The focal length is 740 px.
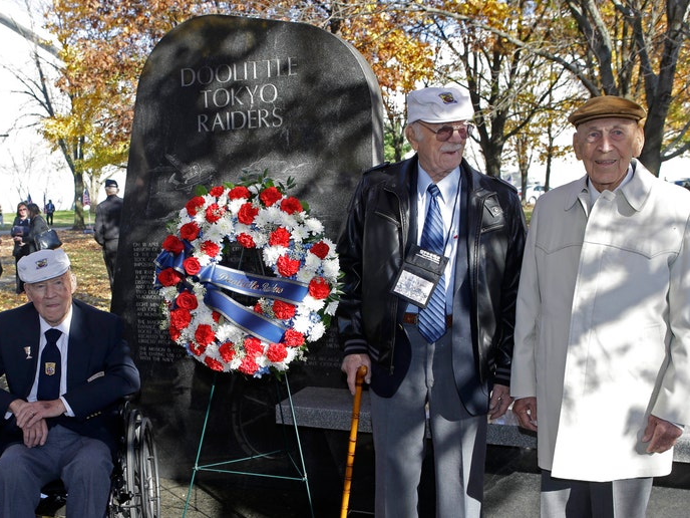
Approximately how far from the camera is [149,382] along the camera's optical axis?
16.6 ft

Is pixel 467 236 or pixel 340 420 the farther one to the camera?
pixel 340 420

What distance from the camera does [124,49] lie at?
17754 millimetres

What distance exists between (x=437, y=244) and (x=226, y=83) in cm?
251

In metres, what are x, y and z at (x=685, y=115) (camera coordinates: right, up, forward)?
(9.06, 3.81, 20.10)

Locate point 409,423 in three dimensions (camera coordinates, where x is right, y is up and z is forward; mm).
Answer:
(254, -645, 2929)

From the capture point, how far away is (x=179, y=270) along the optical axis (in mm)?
4032

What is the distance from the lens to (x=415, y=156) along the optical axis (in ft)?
10.1

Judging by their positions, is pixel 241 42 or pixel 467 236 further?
pixel 241 42

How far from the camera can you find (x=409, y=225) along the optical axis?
117 inches

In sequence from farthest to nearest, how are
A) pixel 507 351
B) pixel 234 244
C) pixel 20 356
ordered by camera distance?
1. pixel 234 244
2. pixel 20 356
3. pixel 507 351

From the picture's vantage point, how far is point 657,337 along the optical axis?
255 centimetres

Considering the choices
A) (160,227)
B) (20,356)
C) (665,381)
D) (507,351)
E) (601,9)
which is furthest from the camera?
(601,9)

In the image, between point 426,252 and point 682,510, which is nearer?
point 426,252

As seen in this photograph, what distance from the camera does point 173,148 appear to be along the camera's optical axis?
16.5ft

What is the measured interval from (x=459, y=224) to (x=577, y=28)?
12.9 meters

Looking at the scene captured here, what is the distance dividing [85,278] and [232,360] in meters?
14.1

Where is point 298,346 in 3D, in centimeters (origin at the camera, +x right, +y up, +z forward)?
(-24, -46, 385)

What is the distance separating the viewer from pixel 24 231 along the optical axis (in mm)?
13787

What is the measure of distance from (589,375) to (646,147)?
10.3 metres

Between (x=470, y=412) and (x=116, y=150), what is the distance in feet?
69.1

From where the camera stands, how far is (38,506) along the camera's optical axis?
340cm

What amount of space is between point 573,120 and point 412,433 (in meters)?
1.33
